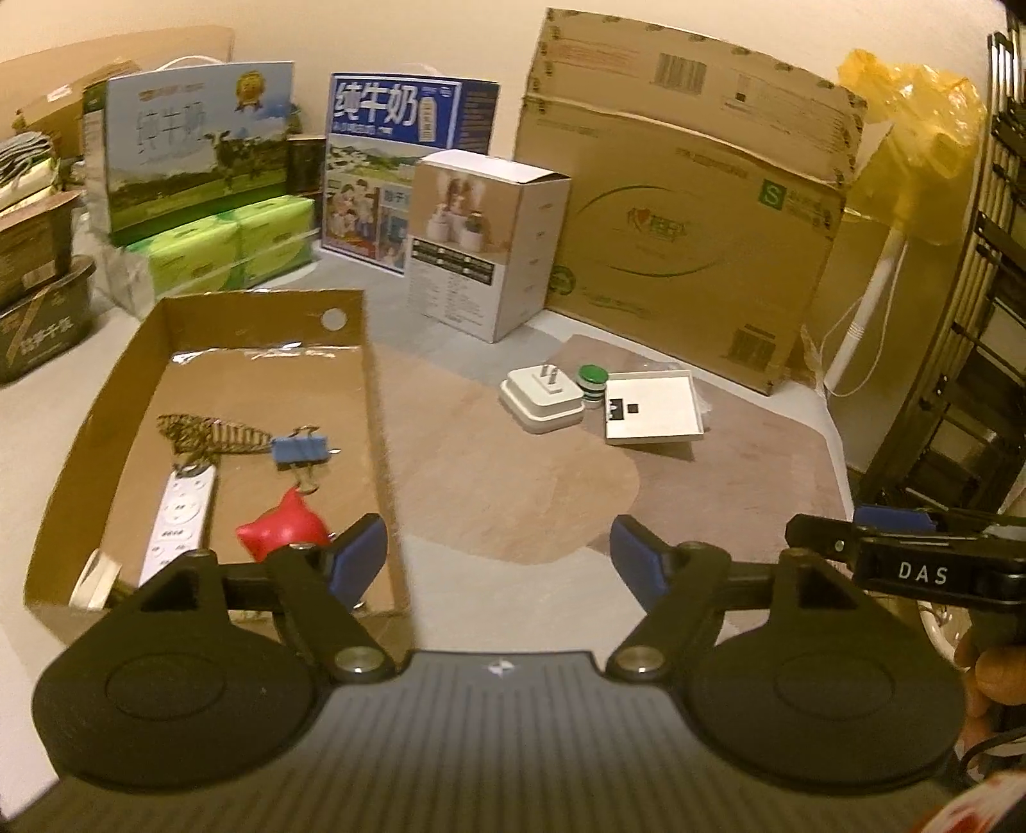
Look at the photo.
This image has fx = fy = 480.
If the arm's fingers were set just wide enough for the large brown carton at [696, 244], would they be too wide for the white plug adapter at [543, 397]?

yes

If a report wrongly lists one of the white plug adapter or the large brown carton at [696, 244] as the larger, which one does it list?

the white plug adapter

